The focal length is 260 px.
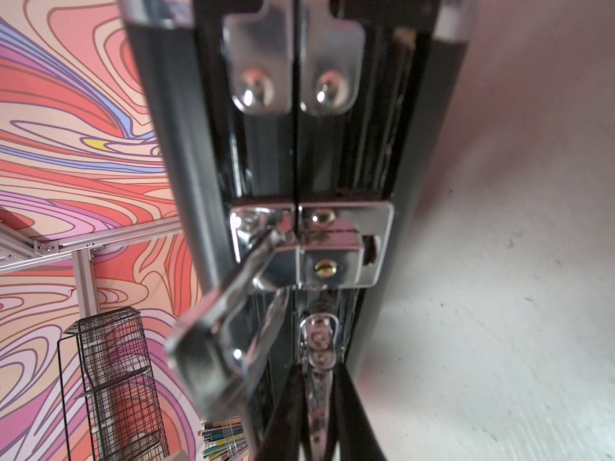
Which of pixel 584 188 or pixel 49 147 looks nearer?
pixel 584 188

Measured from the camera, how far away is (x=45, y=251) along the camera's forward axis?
0.620 m

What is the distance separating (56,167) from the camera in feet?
1.500

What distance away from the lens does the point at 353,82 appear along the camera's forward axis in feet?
0.204

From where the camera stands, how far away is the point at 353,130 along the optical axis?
70 millimetres

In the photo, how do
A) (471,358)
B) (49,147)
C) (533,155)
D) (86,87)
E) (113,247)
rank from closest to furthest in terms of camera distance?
(533,155), (471,358), (86,87), (49,147), (113,247)

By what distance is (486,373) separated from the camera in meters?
0.132

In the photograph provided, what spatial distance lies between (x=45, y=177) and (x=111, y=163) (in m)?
0.101

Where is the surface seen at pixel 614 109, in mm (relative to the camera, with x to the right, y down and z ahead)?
(92, -34, 74)

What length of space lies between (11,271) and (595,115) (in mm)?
923

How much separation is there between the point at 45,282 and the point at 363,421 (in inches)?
32.53

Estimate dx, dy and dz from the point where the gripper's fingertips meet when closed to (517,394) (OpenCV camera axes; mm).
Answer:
(96, 22, 24)

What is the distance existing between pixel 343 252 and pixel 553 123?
86mm

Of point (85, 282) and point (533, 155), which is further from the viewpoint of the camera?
point (85, 282)

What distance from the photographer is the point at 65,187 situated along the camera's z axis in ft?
1.661

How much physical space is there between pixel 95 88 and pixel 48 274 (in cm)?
49.5

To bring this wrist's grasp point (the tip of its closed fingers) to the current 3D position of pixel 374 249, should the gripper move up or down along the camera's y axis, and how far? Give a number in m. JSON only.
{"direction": "up", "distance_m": 0.045}

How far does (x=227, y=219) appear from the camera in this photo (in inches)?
3.08

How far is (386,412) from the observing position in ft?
0.760

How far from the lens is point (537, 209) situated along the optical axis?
0.097 m

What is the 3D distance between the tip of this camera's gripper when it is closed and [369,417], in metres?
0.220

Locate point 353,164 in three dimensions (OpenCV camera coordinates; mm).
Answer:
(14, -18, 75)

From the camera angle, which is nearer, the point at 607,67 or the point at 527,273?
the point at 607,67

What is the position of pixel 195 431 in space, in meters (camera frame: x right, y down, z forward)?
(-0.251, 0.423, 0.594)

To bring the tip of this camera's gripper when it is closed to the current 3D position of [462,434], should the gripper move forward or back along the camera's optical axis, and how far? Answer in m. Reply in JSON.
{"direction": "forward", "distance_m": 0.060}

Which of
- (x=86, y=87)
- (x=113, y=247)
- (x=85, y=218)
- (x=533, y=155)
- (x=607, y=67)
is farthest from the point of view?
(x=113, y=247)
